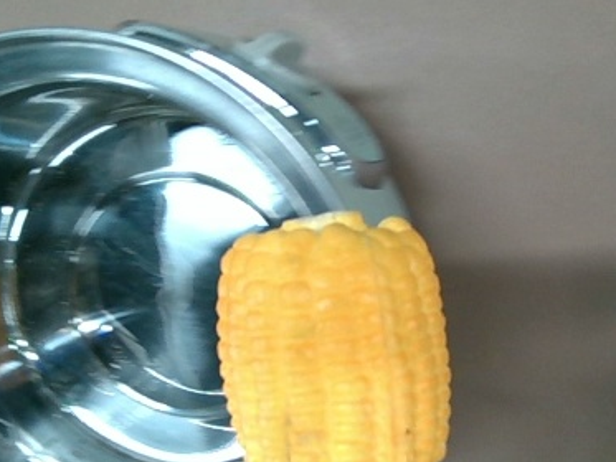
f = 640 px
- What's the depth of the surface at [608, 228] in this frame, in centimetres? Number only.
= 32.9
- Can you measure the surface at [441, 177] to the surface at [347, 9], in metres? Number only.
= 0.103
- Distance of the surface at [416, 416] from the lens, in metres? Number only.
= 0.128
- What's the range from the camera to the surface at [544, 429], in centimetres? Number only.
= 34.9
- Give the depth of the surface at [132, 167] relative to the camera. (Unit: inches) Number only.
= 13.8
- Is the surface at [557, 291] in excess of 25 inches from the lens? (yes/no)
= No.
